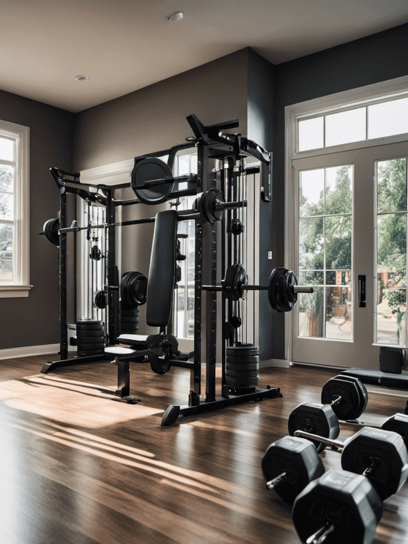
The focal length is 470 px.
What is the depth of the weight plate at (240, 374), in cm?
373.4
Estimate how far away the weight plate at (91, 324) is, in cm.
525.8
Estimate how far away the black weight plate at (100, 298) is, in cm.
526.6
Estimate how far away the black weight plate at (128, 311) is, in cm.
523.0
